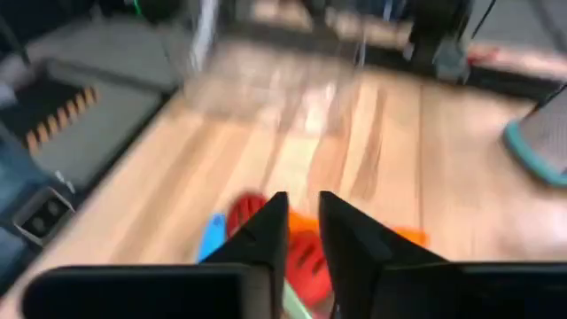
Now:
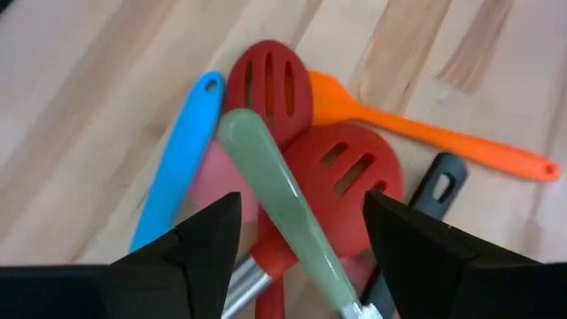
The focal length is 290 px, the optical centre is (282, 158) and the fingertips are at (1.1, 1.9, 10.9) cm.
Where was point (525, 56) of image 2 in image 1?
[396, 173]
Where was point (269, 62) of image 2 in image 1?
[250, 203]
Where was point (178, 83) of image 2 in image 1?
[197, 223]
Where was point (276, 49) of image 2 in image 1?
[252, 195]
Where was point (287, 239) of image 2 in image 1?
[282, 304]
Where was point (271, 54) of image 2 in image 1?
[250, 199]
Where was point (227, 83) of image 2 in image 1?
[227, 219]
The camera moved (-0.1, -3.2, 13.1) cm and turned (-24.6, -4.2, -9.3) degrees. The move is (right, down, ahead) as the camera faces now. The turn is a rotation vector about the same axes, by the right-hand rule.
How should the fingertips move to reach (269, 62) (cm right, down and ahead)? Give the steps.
In image 1: (250, 203)
Lens distortion: small, but there's too little parallax to triangulate reliably
Estimated depth ≈ 18.0 cm
Right of the camera = (x - centre x) * depth / focal length = (269 - 282) * 18.0 / 290 = -0.8 cm
Down from the camera = (y - centre y) * depth / focal length = (62 - 158) * 18.0 / 290 = -6.0 cm
From the fingertips = (right, down, depth) - fingertips = (-0.8, -6.0, 18.0) - (1.1, 1.9, 10.9) = (-1.9, -7.9, 7.1) cm
Between the fingers? no
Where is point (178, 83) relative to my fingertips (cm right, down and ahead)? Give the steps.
In image 1: (197, 223)
Lens distortion: small
With the camera's turn undone = (197, 223) rotated by (24.6, 4.2, 9.3) degrees = (220, 84)
Parallax in x = 220 - 178 = 42 px
Pixels from centre = 220 - 282 = -62 px
Depth = (focal length * move right - pixels from centre * move ahead) / parallax = (290 * (-0.1) - (-62) * 13.1) / 42 = (-29 - (-812.2)) / 42 = 783.2 / 42 = 18.6 cm
Right of the camera = (x - centre x) * depth / focal length = (178 - 282) * 18.6 / 290 = -6.7 cm
Down from the camera = (y - centre y) * depth / focal length = (83 - 158) * 18.6 / 290 = -4.8 cm
From the fingertips = (right, down, depth) - fingertips = (-6.7, -4.8, 18.6) - (1.1, 1.9, 10.9) = (-7.8, -6.7, 7.7) cm
Between the fingers? no
